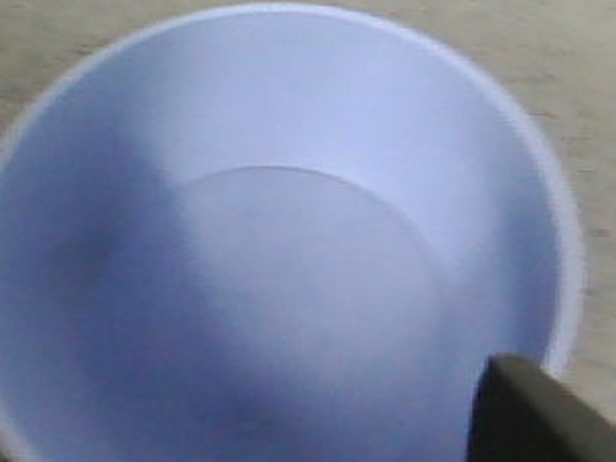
- Along the viewing direction, how far away is pixel (388, 345)? Roughly is fine.
- Approximately 28cm.
- How far does pixel (313, 309) lie from the point of view of this shot? Roughly is fine.
- Approximately 30cm.
- Tell me the distance from the viewpoint to pixel (357, 227). Roughly is fine.
- Approximately 31cm.
